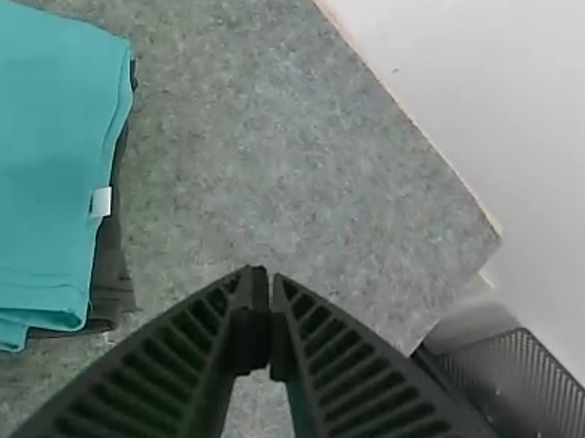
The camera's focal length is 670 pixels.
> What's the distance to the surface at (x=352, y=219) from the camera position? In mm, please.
The surface at (x=352, y=219) appears at a camera distance of 469 millimetres.
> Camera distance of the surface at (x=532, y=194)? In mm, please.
Looking through the camera, the surface at (x=532, y=194) is about 844 millimetres away.
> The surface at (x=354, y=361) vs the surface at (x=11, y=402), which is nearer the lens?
Between the surface at (x=354, y=361) and the surface at (x=11, y=402), the one more in the foreground is the surface at (x=354, y=361).
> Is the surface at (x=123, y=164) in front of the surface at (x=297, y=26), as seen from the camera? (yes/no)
Yes
